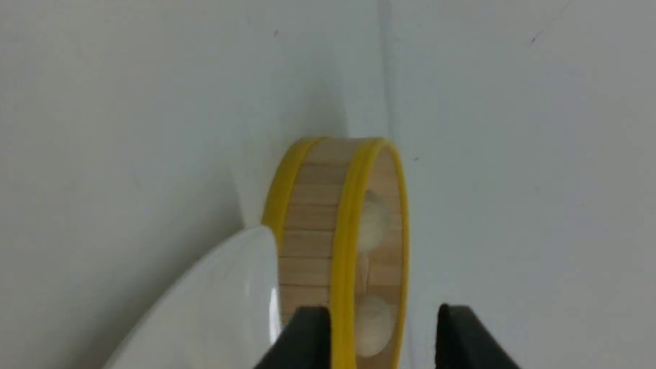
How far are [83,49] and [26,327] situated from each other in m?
0.104

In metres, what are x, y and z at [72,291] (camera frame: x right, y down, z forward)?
(-0.096, 0.040, 0.249)

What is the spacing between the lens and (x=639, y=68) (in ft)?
2.502

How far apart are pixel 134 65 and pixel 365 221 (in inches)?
10.46

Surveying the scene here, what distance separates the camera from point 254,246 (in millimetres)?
381

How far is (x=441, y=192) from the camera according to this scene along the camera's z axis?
2.996 ft

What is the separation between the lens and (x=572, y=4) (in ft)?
2.479

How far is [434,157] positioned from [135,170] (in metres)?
0.651

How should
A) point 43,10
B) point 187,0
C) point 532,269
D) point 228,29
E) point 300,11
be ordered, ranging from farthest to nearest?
1. point 532,269
2. point 300,11
3. point 228,29
4. point 187,0
5. point 43,10

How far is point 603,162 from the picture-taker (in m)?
0.818

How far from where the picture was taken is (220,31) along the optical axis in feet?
1.207

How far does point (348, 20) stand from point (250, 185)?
0.303 meters

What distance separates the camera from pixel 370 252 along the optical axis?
1.967ft

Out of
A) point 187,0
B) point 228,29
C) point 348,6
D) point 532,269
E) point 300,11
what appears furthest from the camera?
point 532,269

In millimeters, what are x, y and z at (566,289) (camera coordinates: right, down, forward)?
(335, 149, 898)

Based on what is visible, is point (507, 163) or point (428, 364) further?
point (428, 364)

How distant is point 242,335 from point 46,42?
207 millimetres

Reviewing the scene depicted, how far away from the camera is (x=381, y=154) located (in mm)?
505

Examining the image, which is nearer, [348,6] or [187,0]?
[187,0]

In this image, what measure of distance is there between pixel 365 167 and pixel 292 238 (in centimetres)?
6.9

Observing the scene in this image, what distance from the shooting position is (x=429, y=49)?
822mm

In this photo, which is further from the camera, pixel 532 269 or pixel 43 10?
pixel 532 269

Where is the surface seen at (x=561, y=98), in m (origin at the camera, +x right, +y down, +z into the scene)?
(0.295, -0.109, 0.807)
